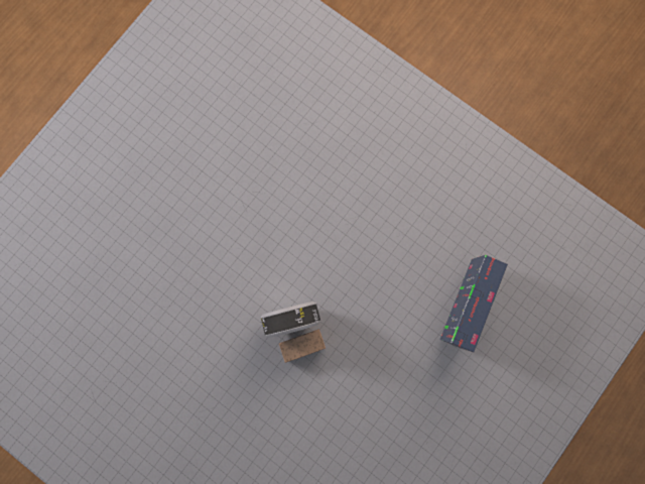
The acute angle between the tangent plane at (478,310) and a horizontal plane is 0°.
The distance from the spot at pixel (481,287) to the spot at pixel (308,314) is 25.0 cm.
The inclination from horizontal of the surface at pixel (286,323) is 6°.
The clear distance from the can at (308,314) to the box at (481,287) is 18.7 cm.
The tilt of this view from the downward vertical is 7°.
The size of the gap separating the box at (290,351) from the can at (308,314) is 0.8 cm.
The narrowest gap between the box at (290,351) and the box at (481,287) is 17.8 cm.
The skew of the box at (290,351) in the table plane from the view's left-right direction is 19°.
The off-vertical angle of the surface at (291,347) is 89°.
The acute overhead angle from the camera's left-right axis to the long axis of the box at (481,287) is 67°.
